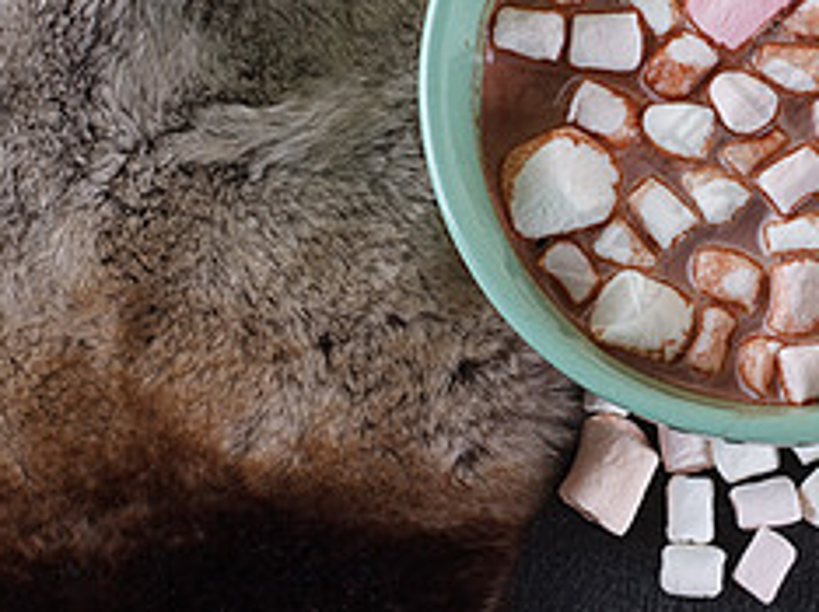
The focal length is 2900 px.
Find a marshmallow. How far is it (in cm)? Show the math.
Pixel: (610, 473)
Opposite edges: (603, 526), (614, 414)
Span in pixels = √((614 − 603)² + (526 − 414)²) = 113 px
Real span ≈ 2.0 cm
Depth = focal length × real span / span in pixels = 2900 × 2.0 / 113 = 51.3 cm
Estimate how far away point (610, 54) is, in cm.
43.2
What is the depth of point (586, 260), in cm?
43.5
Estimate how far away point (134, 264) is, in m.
0.487
